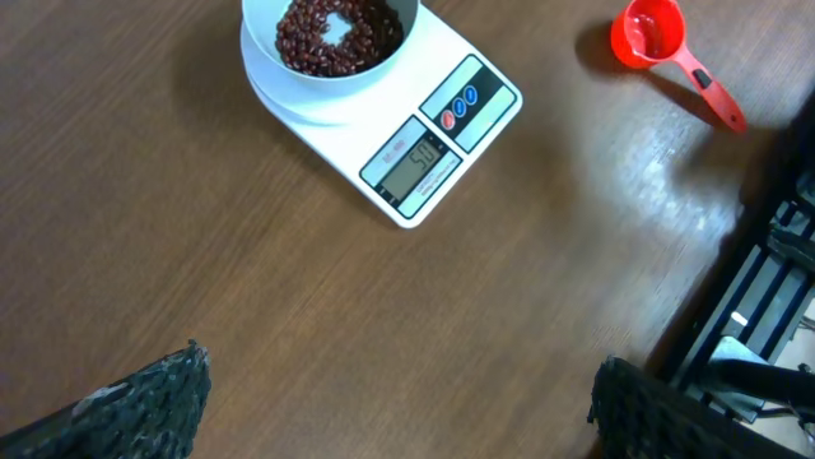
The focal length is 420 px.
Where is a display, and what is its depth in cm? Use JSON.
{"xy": [420, 160], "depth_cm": 33.2}
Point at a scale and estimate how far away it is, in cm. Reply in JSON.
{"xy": [403, 133], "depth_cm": 33.2}
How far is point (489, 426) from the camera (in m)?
0.321
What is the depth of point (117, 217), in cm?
33.4
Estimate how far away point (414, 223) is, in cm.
33.1
